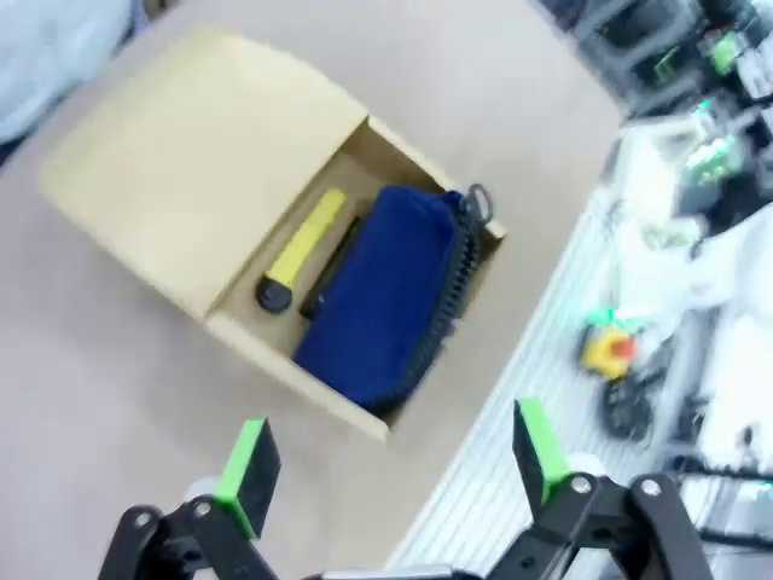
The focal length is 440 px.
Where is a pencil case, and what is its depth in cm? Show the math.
Location: (381, 284)
Edge pixels: (338, 392), (457, 192)
Span in pixels = √((457 - 338)² + (392 - 192)²) = 233 px
Actual span ≈ 20.7 cm
Depth = focal length · actual span / span in pixels = 440 · 20.7 / 233 = 39.1 cm
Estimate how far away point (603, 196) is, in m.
0.855
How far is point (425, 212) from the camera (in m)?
0.387
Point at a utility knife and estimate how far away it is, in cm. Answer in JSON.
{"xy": [298, 248], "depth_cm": 42.1}
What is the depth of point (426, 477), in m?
0.461
